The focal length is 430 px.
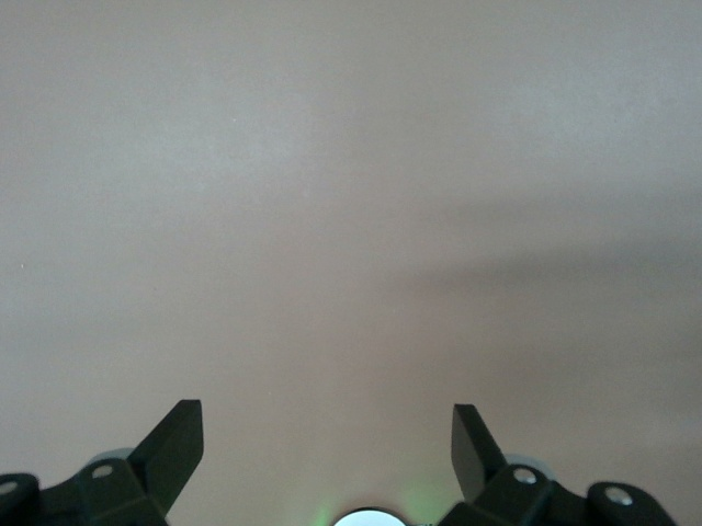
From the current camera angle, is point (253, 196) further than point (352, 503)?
No

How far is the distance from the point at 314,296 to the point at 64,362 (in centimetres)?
40.3

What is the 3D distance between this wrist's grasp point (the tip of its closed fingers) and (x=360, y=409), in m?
0.520

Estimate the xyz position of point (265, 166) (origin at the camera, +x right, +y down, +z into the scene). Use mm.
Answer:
(-121, -140, 583)

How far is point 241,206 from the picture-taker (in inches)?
23.44

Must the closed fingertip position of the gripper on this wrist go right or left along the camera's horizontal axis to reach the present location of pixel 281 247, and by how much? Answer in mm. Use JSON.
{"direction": "left", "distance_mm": 94}

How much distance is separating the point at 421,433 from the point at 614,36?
0.617m

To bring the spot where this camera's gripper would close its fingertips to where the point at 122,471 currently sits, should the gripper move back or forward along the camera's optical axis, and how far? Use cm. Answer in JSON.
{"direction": "back", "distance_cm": 6.0}

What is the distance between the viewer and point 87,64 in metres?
0.558

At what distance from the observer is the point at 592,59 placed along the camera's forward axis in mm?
550

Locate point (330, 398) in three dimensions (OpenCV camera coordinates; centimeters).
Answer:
(-3.7, 20.2, 65.6)

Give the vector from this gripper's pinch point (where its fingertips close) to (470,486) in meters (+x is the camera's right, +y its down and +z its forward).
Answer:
(0.045, 0.004, -0.037)

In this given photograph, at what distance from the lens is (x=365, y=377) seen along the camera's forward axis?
64.8 centimetres

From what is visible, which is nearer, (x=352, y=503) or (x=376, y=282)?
(x=376, y=282)

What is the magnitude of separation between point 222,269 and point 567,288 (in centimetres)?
50.2

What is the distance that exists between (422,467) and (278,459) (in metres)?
0.233

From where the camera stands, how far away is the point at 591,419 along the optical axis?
2.157ft

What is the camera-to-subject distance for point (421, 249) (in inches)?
23.82

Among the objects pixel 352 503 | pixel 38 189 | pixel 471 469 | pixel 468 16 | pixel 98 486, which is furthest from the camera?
pixel 352 503

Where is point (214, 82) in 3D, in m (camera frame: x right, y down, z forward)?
(-0.186, -0.246, 0.561)

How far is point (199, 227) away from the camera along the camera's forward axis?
603mm

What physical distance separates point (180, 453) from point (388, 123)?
0.515m

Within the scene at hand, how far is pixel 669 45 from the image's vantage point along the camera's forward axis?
545mm

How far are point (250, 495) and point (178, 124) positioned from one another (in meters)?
0.587

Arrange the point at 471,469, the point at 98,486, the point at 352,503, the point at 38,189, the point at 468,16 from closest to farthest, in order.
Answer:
1. the point at 98,486
2. the point at 471,469
3. the point at 468,16
4. the point at 38,189
5. the point at 352,503

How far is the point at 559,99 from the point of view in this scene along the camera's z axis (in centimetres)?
56.0

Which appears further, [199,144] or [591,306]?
[591,306]
